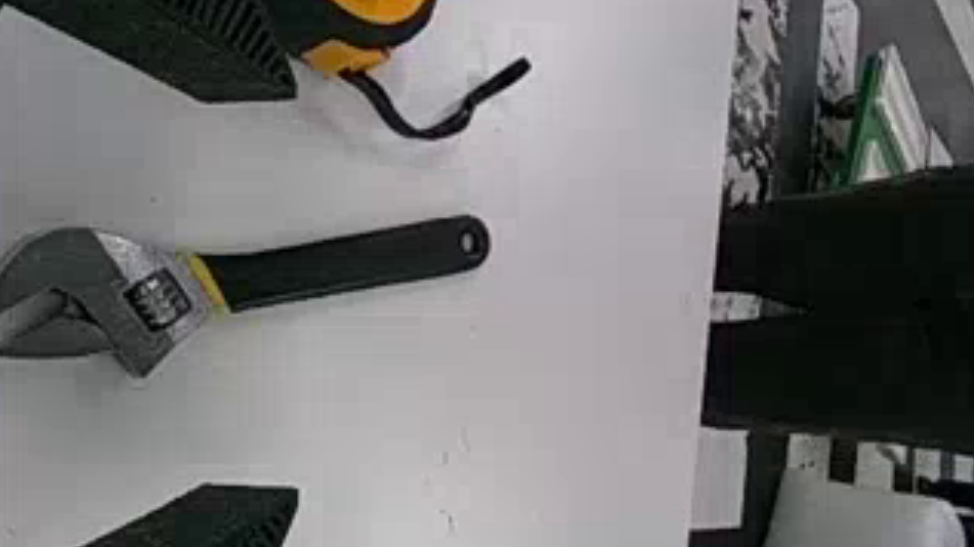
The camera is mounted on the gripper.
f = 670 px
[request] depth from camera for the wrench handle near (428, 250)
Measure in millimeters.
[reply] 290 millimeters
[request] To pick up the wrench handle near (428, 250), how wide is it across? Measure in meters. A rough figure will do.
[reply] 0.02 meters
